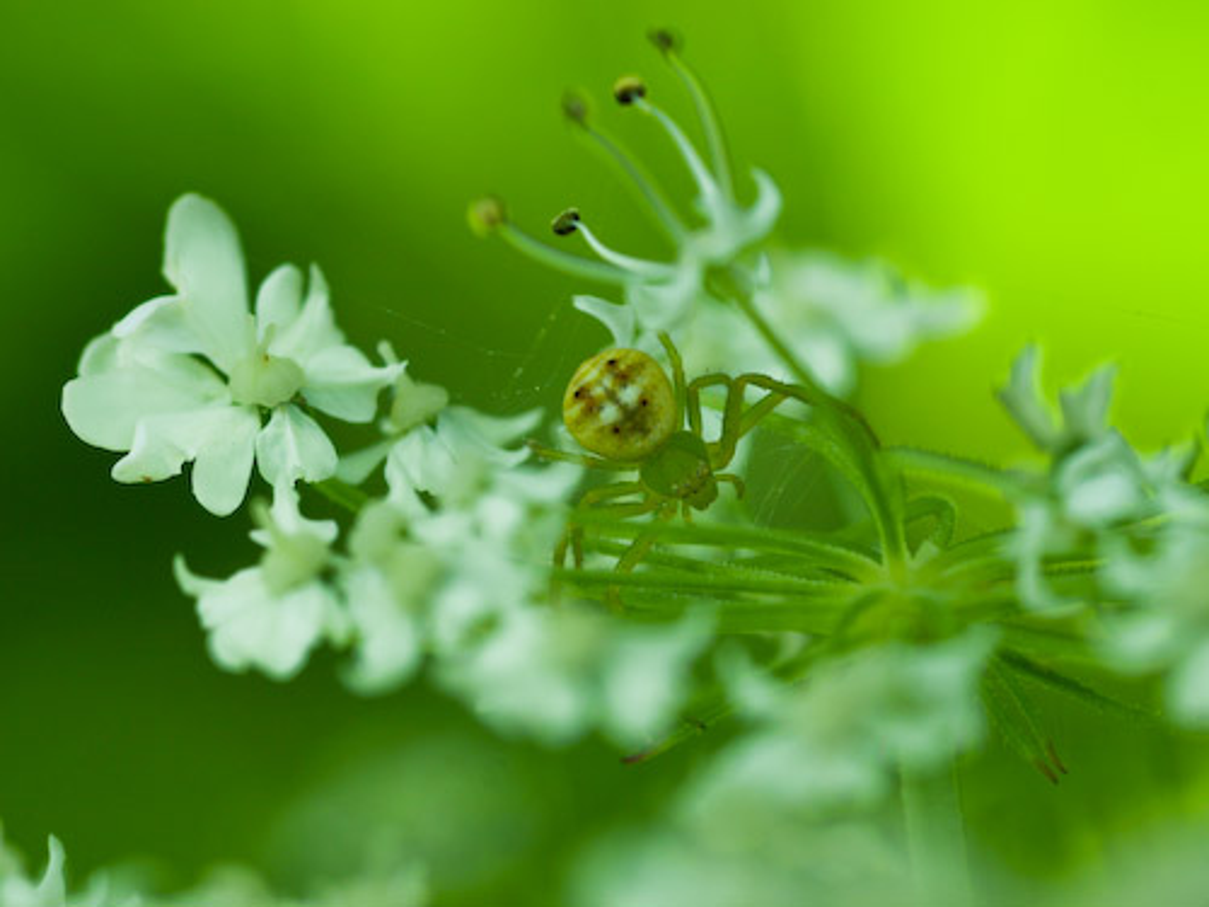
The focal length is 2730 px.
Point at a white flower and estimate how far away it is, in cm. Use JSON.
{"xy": [221, 371], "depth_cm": 9.8}
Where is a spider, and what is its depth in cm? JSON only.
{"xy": [654, 438], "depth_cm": 9.4}
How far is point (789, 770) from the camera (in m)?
0.074
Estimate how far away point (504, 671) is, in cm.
7.8
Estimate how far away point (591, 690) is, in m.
0.078
